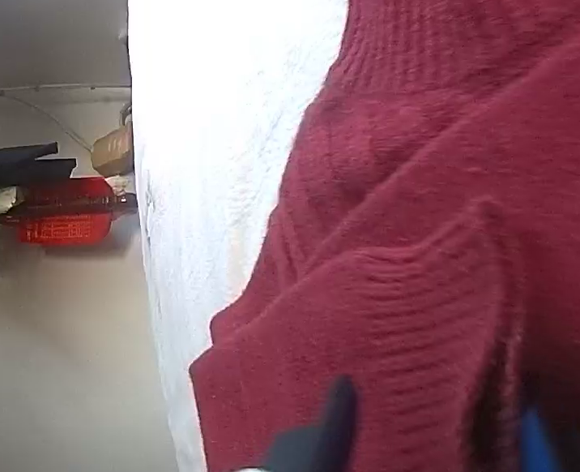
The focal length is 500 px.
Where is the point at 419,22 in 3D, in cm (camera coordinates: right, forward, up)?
(4.0, 15.7, 7.4)

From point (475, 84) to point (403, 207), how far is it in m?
0.045

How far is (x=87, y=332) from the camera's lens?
7.148 feet

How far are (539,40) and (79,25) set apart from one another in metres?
2.398

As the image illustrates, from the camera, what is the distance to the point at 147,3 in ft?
2.639

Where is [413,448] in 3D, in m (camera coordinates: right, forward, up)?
(0.031, 0.122, -0.056)

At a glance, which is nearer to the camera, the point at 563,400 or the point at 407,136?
the point at 563,400

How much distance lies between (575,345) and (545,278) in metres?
0.019

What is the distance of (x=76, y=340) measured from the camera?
214.9cm

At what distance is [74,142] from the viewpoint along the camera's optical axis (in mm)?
2351

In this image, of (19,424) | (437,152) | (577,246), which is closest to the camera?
(577,246)

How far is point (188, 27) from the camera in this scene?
1.725ft

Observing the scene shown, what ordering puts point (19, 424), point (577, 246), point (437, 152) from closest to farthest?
point (577, 246), point (437, 152), point (19, 424)

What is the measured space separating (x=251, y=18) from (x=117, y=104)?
241.3cm

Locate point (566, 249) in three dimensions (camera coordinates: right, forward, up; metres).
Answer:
(0.065, 0.106, -0.003)

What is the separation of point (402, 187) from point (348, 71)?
0.221 ft

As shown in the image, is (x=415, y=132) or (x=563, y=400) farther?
(x=415, y=132)

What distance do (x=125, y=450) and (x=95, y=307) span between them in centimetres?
65.8

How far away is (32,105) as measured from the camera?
2.257 metres

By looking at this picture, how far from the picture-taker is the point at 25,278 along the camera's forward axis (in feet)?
6.907

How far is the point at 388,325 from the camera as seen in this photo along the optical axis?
0.442 feet

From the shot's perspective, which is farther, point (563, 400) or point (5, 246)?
point (5, 246)

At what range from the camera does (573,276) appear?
0.105m
